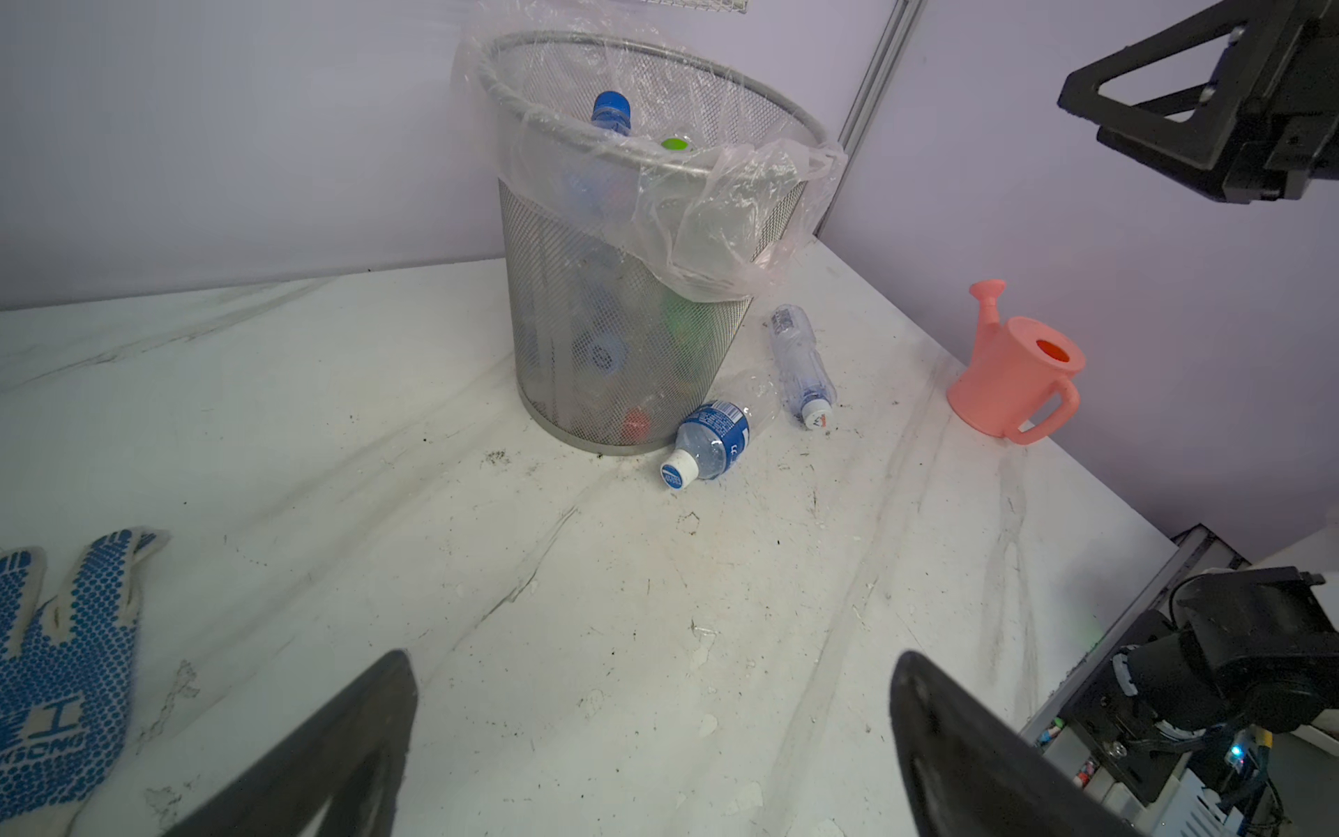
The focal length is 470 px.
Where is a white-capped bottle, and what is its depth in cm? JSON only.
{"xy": [727, 423], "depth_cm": 45.5}
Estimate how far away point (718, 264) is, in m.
0.295
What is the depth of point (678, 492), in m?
0.469
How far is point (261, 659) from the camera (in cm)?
31.6
